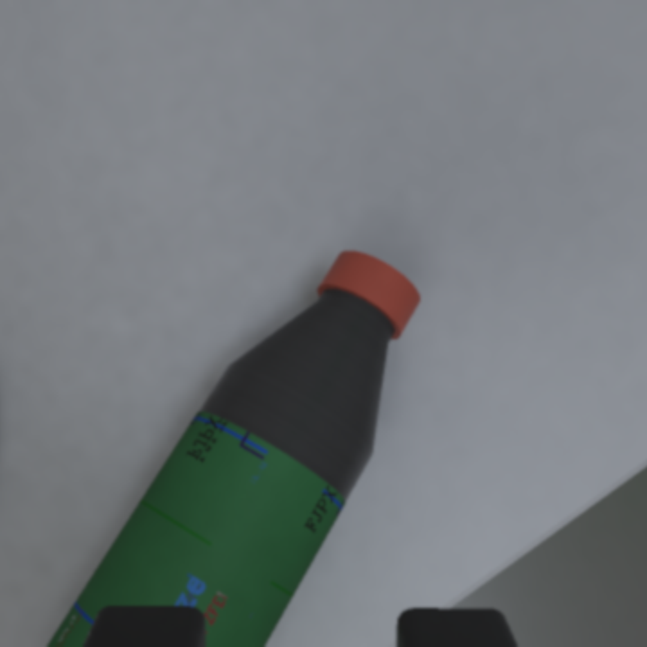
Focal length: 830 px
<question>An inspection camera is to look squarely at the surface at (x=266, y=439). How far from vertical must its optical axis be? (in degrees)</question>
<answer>4</answer>
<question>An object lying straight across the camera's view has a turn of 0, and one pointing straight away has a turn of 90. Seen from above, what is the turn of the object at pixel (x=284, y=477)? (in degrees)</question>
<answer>60</answer>
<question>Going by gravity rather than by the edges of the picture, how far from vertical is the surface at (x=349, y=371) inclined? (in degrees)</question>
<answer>59</answer>
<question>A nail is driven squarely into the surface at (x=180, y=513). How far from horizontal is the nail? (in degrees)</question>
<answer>64</answer>
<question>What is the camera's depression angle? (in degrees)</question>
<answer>72</answer>
